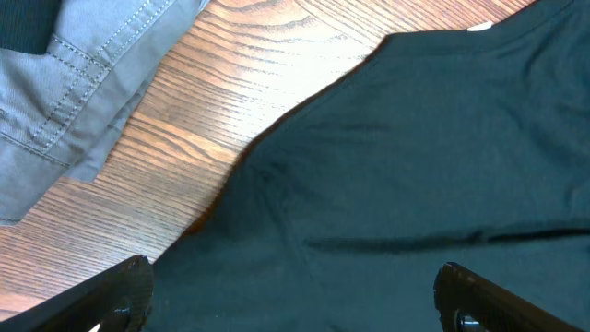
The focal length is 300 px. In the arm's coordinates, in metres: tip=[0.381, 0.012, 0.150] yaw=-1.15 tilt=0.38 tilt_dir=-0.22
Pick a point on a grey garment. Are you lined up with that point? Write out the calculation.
Grey garment: at (72, 90)
Going straight down, the gripper lands at: (250, 178)
Gap right in the image ≈ -0.099 m
Gap up in the image ≈ 0.062 m
Image right, in the arm's axes = (cos(yaw), sin(yaw)) = (cos(-1.15), sin(-1.15)) = (0.408, -0.913)
Image up, in the arm's axes = (-sin(yaw), cos(yaw)) = (0.913, 0.408)
Move = gap right × image right + gap up × image up = -0.099 × (0.408, -0.913) + 0.062 × (0.913, 0.408) = (0.016, 0.116) m
Target = tip + move = (0.381, 0.012) + (0.016, 0.116) = (0.397, 0.128) m
Distance to move = √(0.016² + 0.116²) = 0.117 m
Lined up (within 0.02 m)? 0.117 ≥ 0.02, so no
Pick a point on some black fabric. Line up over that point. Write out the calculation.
Black fabric: at (420, 171)
Going straight down, the gripper lands at: (250, 178)
Gap right in the image ≈ 0.158 m
Gap up in the image ≈ 0.001 m
Image right, in the arm's axes = (cos(yaw), sin(yaw)) = (cos(-1.15), sin(-1.15)) = (0.408, -0.913)
Image up, in the arm's axes = (-sin(yaw), cos(yaw)) = (0.913, 0.408)
Move = gap right × image right + gap up × image up = 0.158 × (0.408, -0.913) + 0.001 × (0.913, 0.408) = (0.065, -0.144) m
Target = tip + move = (0.381, 0.012) + (0.065, -0.144) = (0.446, -0.132) m
Distance to move = √(0.065² + (-0.144)²) = 0.158 m
Lined up already (within 0.02 m)? 0.158 ≥ 0.02, so no
